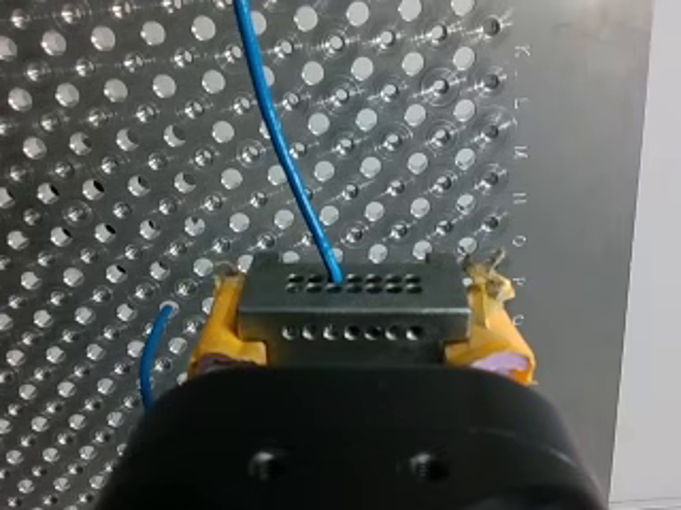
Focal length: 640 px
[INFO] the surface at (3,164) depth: 27.7 centimetres
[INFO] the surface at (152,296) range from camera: 30.1 centimetres
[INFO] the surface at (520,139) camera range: 26.7 centimetres
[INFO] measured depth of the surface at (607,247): 28.5 centimetres
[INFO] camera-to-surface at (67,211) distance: 28.5 centimetres
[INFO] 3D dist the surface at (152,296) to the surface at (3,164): 8.4 centimetres
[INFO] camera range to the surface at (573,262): 28.9 centimetres
